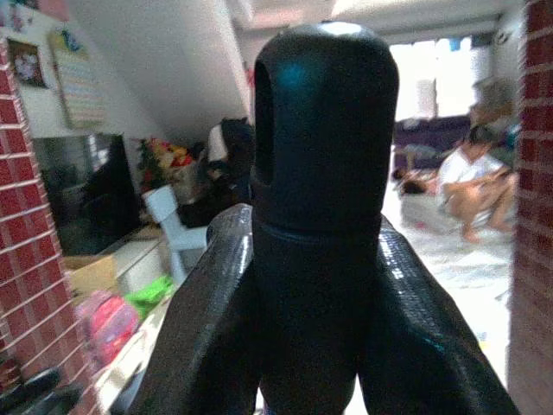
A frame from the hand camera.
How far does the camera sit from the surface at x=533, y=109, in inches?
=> 22.2 inches.
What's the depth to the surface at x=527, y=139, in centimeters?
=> 58.0 centimeters.
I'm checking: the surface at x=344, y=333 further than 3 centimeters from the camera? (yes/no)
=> Yes.
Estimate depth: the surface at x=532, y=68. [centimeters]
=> 56.4 centimeters.
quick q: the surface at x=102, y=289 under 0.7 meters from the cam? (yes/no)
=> No.
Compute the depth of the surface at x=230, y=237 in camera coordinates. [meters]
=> 0.071 meters.
